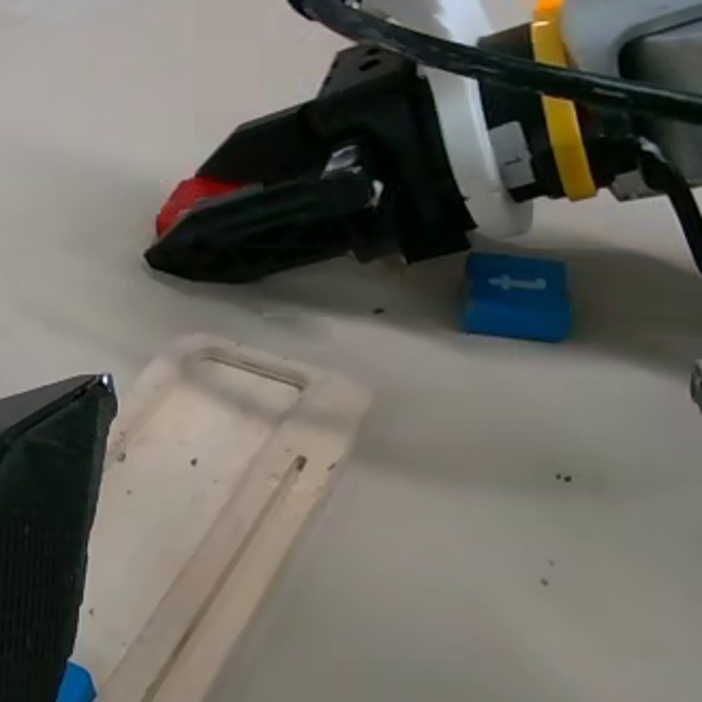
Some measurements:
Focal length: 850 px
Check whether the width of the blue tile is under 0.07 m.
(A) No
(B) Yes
B

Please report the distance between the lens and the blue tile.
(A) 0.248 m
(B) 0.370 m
A

